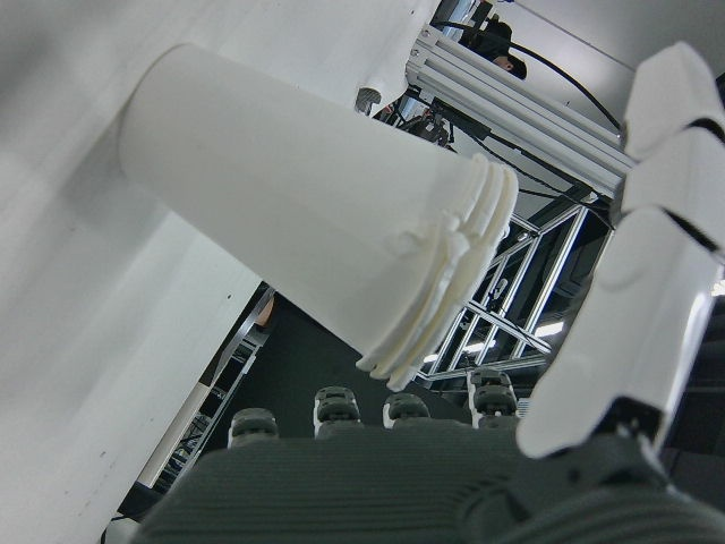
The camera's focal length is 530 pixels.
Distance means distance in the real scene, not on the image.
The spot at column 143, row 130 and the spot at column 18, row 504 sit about 205 mm from each other.
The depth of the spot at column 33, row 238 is 153 mm.
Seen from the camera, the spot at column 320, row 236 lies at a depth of 154 mm.
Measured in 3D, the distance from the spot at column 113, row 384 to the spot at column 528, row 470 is 268 mm.
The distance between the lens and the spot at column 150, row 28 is 152 mm.
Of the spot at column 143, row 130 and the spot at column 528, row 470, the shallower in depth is the spot at column 528, row 470.
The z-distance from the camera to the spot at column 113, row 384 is 288 mm.
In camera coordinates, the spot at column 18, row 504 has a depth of 252 mm.
